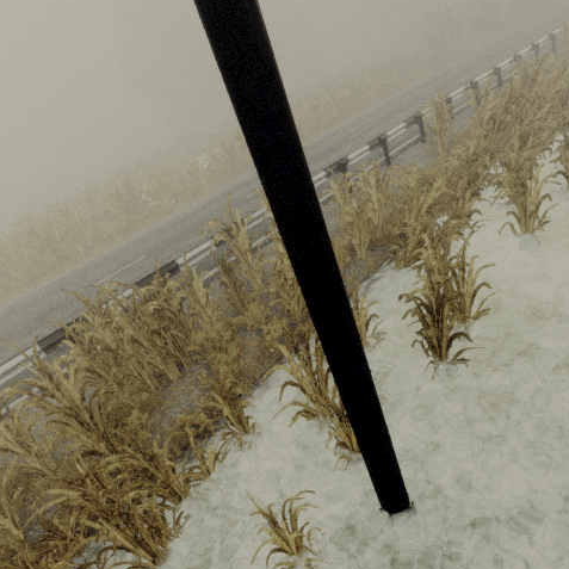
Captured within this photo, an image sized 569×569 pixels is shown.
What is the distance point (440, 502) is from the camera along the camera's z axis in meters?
3.86

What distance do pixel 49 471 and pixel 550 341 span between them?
7203 millimetres

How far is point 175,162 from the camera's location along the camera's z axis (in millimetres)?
28948

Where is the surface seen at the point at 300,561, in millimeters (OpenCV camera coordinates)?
(153, 2663, 3564)

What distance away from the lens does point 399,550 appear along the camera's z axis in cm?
361

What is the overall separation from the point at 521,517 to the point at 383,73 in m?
29.1

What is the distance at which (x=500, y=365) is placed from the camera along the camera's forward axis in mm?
5108

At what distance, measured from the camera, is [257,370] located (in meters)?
6.01

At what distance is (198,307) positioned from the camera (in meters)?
6.43

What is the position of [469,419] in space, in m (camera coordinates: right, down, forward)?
(2.30, 1.68, 4.57)

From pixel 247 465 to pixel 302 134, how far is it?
20.7 m

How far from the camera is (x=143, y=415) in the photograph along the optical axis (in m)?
5.69

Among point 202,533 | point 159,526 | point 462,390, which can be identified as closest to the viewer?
point 159,526

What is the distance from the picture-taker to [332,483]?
4.45 meters

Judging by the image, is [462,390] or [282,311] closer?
[462,390]

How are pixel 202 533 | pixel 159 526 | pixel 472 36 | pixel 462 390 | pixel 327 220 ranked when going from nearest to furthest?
1. pixel 159 526
2. pixel 202 533
3. pixel 462 390
4. pixel 327 220
5. pixel 472 36

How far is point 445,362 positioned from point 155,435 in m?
4.13

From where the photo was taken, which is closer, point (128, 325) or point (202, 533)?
point (202, 533)

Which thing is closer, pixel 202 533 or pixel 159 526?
pixel 159 526

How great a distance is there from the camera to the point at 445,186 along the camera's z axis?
7855mm
